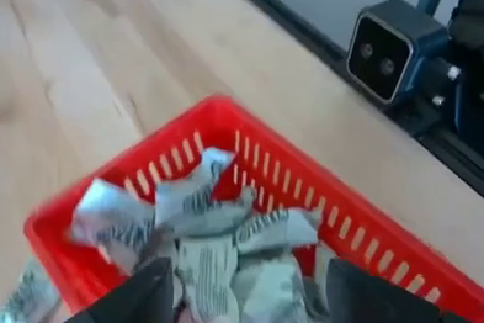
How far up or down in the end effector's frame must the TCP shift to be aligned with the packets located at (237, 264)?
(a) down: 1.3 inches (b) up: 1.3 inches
a
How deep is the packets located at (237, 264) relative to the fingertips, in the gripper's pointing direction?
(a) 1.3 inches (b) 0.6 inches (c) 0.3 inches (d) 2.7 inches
d
